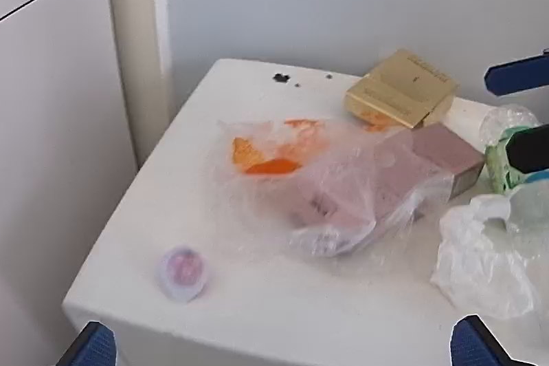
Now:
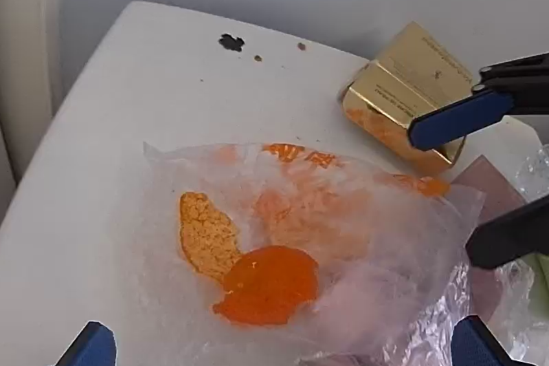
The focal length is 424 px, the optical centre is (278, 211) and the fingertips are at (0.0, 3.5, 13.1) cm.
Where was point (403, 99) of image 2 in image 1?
[384, 95]
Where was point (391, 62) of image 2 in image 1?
[378, 75]
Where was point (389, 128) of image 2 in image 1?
[373, 113]
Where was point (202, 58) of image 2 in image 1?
[262, 87]
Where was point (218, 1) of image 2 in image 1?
[272, 51]
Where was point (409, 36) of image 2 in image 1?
[397, 57]
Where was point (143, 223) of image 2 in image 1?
[214, 154]
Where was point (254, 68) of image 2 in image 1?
[295, 91]
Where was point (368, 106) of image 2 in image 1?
[359, 101]
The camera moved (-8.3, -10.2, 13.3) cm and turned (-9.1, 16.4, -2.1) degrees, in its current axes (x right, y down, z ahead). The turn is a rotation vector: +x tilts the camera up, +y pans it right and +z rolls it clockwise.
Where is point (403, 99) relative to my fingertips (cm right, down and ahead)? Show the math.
Same point in image 1: (384, 95)
Lens distortion: small
Corrected for the turn = (384, 95) rotated by (9.1, -16.4, 2.1) degrees = (268, 25)
Disparity in x = 268 - 403 = -135 px
Pixels from centre = 268 - 278 = -10 px
Depth = (focal length * move right - pixels from centre * move ahead) / disparity = (424 * (-8.3) - (-10) * 13.3) / (-135) = (-3519.2 - (-133)) / (-135) = -3386.2 / (-135) = 25.1 cm
Right of the camera ≈ 7.9 cm
Down from the camera ≈ -7.0 cm
From the fingertips = (right, down, depth) - fingertips = (7.9, -7.0, 25.1) - (0.0, 3.5, 13.1) = (7.9, -10.5, 12.0) cm
Is that point where the fingertips would close? no
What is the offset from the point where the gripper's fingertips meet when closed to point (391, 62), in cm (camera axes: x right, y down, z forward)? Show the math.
Same point in image 1: (378, 75)
Lens distortion: large, but it mostly cancels out here
Corrected for the turn = (378, 75) rotated by (9.1, -16.4, 2.1) degrees = (263, 3)
Disparity in x = 263 - 391 = -128 px
Pixels from centre = 263 - 278 = -15 px
Depth = (focal length * move right - pixels from centre * move ahead) / disparity = (424 * (-8.3) - (-15) * 13.3) / (-128) = (-3519.2 - (-199.5)) / (-128) = -3319.7 / (-128) = 25.9 cm
Right of the camera ≈ 7.4 cm
Down from the camera ≈ -9.7 cm
From the fingertips = (right, down, depth) - fingertips = (7.4, -9.7, 25.9) - (0.0, 3.5, 13.1) = (7.4, -13.2, 12.8) cm
Is that point where the fingertips would close? no
